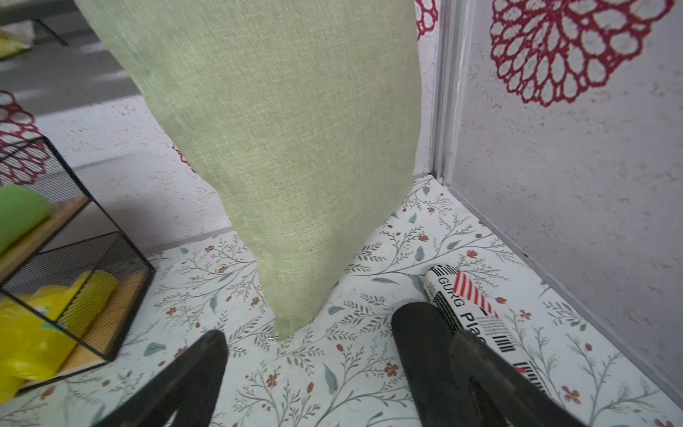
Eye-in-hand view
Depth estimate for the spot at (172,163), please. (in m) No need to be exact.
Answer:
0.48 m.
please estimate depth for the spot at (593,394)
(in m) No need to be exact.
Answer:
0.23 m.
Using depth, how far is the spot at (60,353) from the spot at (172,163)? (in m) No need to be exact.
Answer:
0.31 m.
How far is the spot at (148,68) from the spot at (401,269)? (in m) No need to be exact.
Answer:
0.36 m.
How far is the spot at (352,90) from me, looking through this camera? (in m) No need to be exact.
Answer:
0.25 m.
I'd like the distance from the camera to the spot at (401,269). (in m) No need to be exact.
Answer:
0.37 m.
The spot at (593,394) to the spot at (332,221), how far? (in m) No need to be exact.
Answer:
0.30 m.
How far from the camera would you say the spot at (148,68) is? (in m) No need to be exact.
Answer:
0.17 m.
